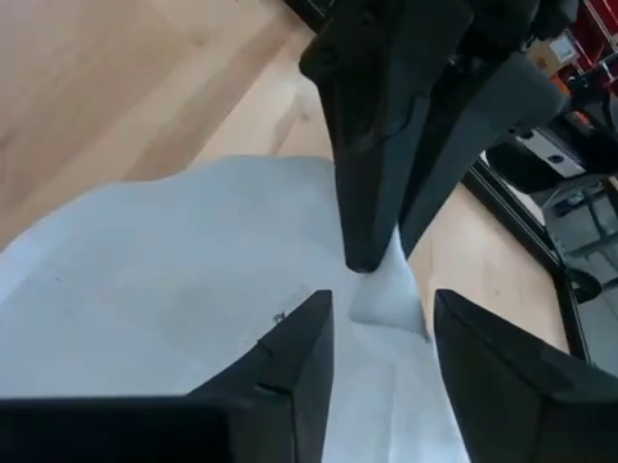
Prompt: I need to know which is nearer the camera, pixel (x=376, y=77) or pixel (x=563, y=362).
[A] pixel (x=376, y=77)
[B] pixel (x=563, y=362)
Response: B

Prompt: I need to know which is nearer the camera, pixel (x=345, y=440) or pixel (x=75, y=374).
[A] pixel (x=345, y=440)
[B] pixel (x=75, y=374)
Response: B

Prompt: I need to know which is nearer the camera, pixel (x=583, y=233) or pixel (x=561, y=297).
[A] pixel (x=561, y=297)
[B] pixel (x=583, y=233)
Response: A

